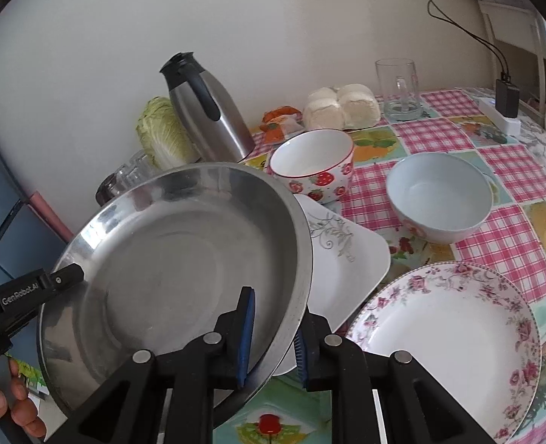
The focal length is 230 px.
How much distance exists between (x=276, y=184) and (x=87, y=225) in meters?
0.193

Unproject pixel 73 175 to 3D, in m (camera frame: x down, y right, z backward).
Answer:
(-0.242, -0.963, -0.800)

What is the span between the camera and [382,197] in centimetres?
26.4

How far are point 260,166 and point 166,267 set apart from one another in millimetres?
302

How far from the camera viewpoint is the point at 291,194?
13.8cm

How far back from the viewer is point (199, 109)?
1.321 ft

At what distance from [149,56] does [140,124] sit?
0.246 m

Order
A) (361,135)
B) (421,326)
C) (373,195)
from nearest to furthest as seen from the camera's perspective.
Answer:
(421,326)
(373,195)
(361,135)

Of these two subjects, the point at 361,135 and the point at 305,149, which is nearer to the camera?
the point at 305,149

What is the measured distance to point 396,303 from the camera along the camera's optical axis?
16.3 centimetres

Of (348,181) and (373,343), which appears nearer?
(373,343)

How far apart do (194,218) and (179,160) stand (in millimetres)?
407

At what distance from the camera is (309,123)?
0.390 m

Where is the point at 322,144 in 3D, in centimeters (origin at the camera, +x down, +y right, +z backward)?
(-11.2, 7.1, -31.7)

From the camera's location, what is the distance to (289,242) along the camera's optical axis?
0.126 metres

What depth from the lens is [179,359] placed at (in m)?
0.066

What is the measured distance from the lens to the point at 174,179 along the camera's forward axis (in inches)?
8.01

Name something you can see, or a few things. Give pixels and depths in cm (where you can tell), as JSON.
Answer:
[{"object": "pale blue bowl", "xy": [439, 198], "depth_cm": 19.8}, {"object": "floral round plate", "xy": [450, 334], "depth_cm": 12.9}, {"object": "glass mug", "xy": [399, 88]}, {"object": "strawberry bowl", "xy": [313, 164], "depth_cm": 32.4}, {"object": "power strip", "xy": [501, 117]}, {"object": "orange snack packet", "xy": [280, 120], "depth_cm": 44.2}]
